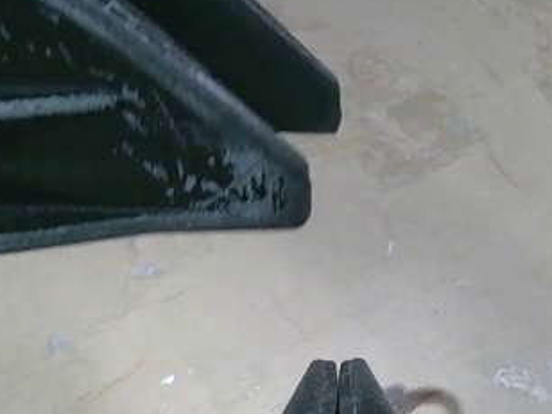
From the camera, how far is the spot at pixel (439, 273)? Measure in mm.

403 millimeters

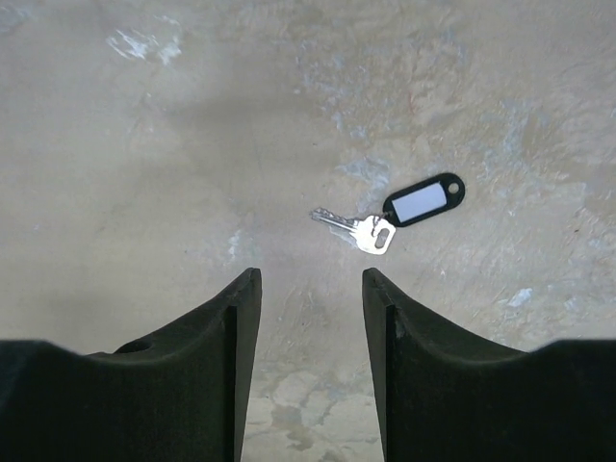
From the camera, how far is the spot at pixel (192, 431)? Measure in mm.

69 millimeters

